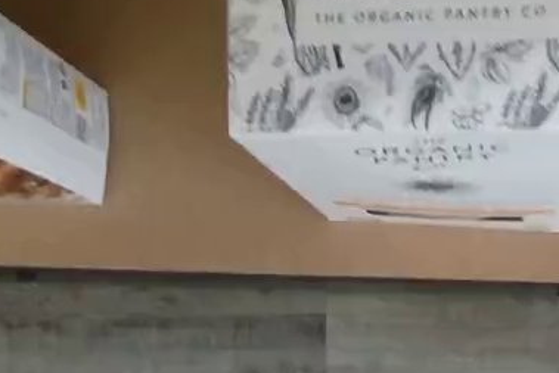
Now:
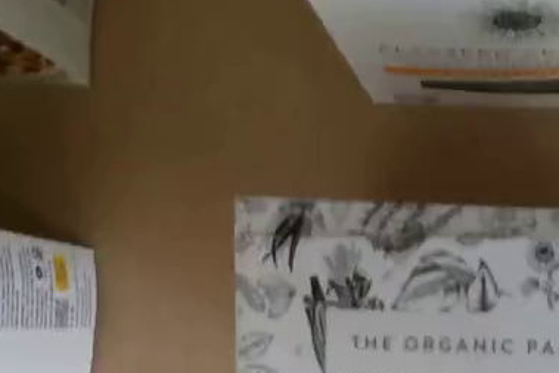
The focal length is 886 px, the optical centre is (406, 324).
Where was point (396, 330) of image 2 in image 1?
[347, 7]
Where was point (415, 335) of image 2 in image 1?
[362, 10]
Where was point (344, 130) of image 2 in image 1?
out of view
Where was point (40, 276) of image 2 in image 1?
[65, 88]
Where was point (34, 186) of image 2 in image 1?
[57, 38]
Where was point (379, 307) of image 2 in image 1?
out of view
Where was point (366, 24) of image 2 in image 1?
out of view
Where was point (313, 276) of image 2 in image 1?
out of view
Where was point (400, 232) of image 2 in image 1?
out of view
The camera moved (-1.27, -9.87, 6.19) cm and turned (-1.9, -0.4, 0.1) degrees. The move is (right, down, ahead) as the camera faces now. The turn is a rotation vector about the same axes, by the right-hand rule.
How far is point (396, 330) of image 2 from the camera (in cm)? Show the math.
Same point in image 1: (347, 7)
Lens distortion: small
With the camera's turn undone = (347, 7) rotated by (1.9, 0.4, -0.1) degrees = (352, -26)
Disparity in y = -26 - 330 = -356 px
Pixels from centre = -26 - 324 = -350 px
Depth = (focal length · move down - pixels from centre · move ahead) / disparity = (886 · (-9.87) - (-350) · 6.19) / (-356) = (-8744.82 - (-2166.5)) / (-356) = -6578.32 / (-356) = 18.5 cm
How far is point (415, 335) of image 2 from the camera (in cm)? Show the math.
Same point in image 1: (362, 10)
Lens distortion: small
With the camera's turn undone = (362, 10) rotated by (1.9, 0.4, -0.1) degrees = (367, -23)
Disparity in y = -23 - 335 = -358 px
Pixels from centre = -23 - 324 = -347 px
Depth = (focal length · move down - pixels from centre · move ahead) / disparity = (886 · (-9.87) - (-347) · 6.19) / (-358) = (-8744.82 - (-2147.93)) / (-358) = -6596.89 / (-358) = 18.4 cm
